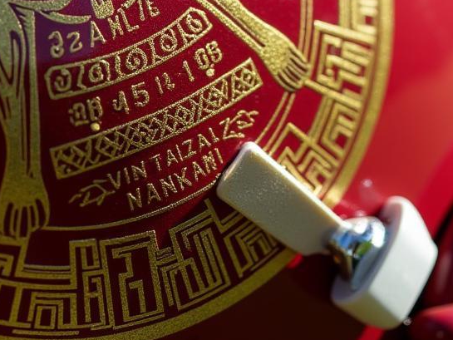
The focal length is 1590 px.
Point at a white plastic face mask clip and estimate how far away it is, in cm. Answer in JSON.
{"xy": [352, 242], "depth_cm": 26.8}
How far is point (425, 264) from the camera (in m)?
0.273
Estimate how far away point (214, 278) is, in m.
0.264
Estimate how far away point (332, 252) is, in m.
0.269
